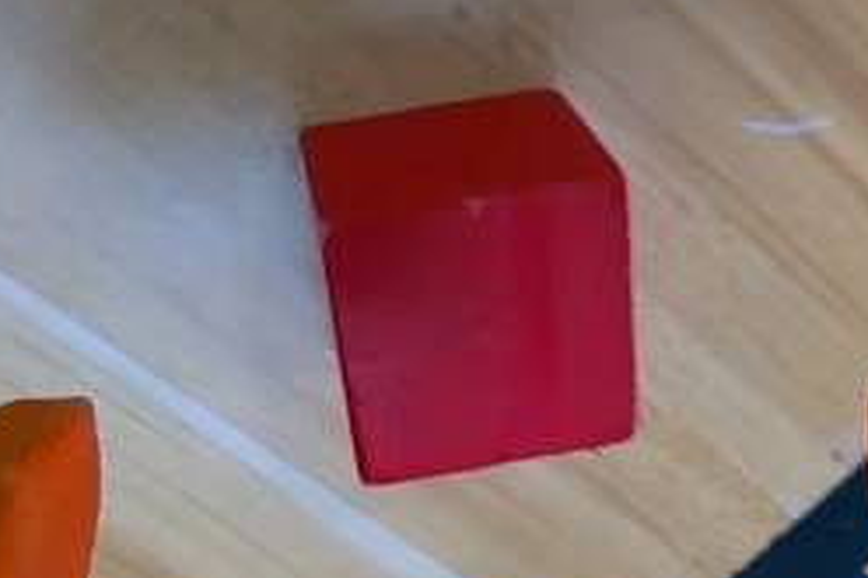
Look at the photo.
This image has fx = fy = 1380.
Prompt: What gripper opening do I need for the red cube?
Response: Probably around 1.5 in.

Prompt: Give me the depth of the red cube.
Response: I'd estimate 6.8 in.

